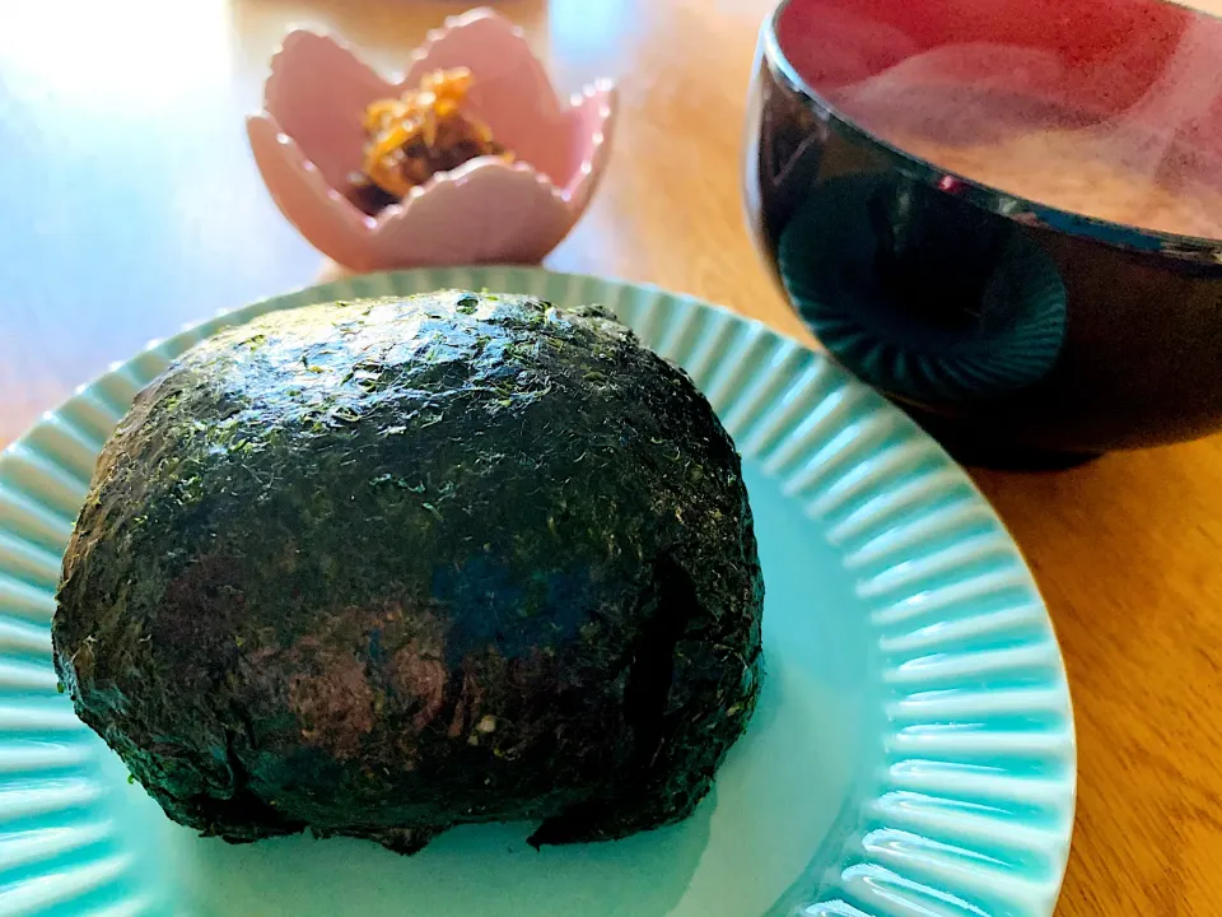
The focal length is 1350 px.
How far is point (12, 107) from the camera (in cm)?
37.0
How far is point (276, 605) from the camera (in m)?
0.19
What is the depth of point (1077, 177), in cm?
26.7
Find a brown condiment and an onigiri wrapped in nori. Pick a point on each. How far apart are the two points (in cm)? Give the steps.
Brown condiment: at (419, 139), depth ≈ 30.3 cm
Onigiri wrapped in nori: at (415, 576), depth ≈ 19.3 cm
Offset across the image ≈ 9.0 cm
Depth offset = 30.3 - 19.3 = 11.0 cm
Total distance = √(offset across the image² + depth offset²) = √(9.0² + 11.0²) = 14.2 cm
